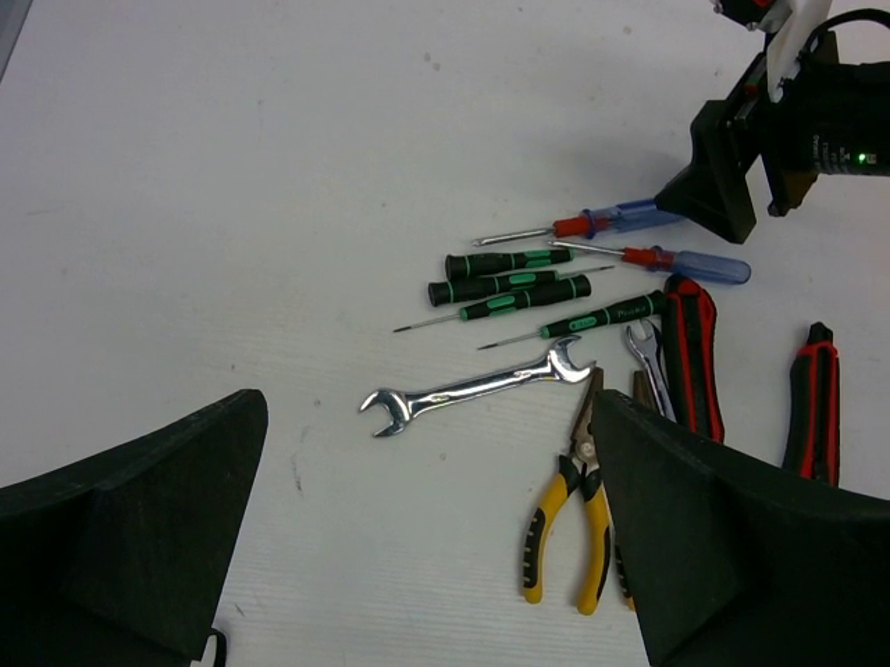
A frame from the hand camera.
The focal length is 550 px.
To move the blue-and-red screwdriver near (629, 216) toward the frame edge it is already nearest, should the wrist yaw right or left?
Answer:
left
If the photo is cropped starting at the lower edge, would the blue-and-red screwdriver near (629, 216) be removed before the wrench near (554, 367)?
Answer:
no
After a pan to centre the pliers near (579, 468) that stops halfway, on which side of centre does the pliers near (579, 468) remain, right or left?
Answer:
right
If the centre marker had to be moved to sit on the blue-and-red screwdriver near (629, 216), should the marker go left or right?
Answer:
right
